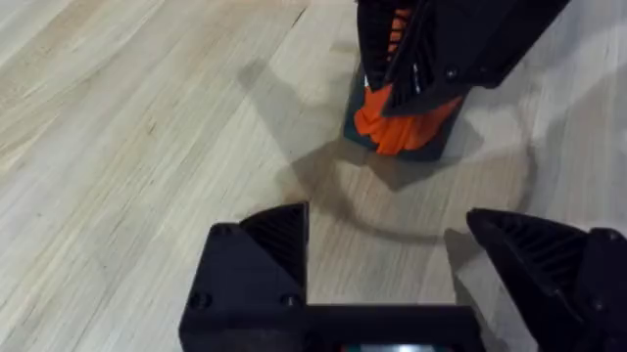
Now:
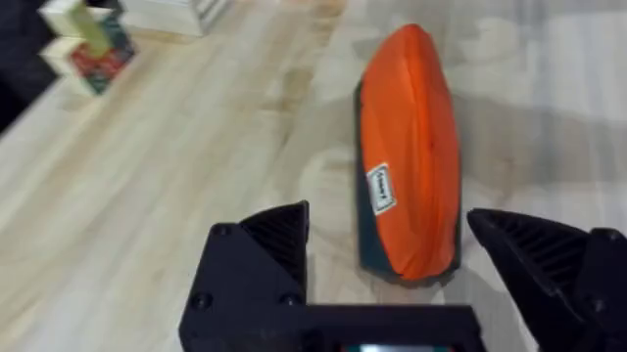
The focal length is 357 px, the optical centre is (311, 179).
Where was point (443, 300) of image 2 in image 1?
[431, 181]
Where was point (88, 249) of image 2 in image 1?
[84, 99]
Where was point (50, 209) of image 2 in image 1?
[47, 59]
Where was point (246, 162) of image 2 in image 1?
[251, 36]
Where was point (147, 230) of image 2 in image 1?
[144, 88]
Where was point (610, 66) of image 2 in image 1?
out of view
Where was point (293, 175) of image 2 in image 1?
[298, 53]
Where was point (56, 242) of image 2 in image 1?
[52, 90]
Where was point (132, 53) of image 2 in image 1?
out of view
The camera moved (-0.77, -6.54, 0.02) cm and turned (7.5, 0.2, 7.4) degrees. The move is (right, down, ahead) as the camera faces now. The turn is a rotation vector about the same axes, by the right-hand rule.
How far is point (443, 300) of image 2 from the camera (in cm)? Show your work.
Match in image 1: (431, 181)
Lens distortion: small
With the camera's turn undone = (431, 181) rotated by (-7.5, -0.2, -7.4) degrees = (433, 212)
Shift in y = 212 - 300 = -88 px
Pixels from centre = 212 - 179 = 33 px
Depth = (focal length * move down - pixels from centre * move ahead) / shift = (357 * (-6.54) - 33 * 0.02) / (-88) = (-2334.78 - 0.66) / (-88) = -2335.44 / (-88) = 26.5 cm
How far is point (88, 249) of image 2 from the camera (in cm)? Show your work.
Match in image 1: (84, 99)
Lens distortion: small
With the camera's turn undone = (84, 99) rotated by (-7.5, -0.2, -7.4) degrees = (80, 176)
Shift in y = 176 - 249 = -73 px
Pixels from centre = 176 - 179 = -3 px
Depth = (focal length * move down - pixels from centre * move ahead) / shift = (357 * (-6.54) - (-3) * 0.02) / (-73) = (-2334.78 - (-0.06)) / (-73) = -2334.72 / (-73) = 32.0 cm
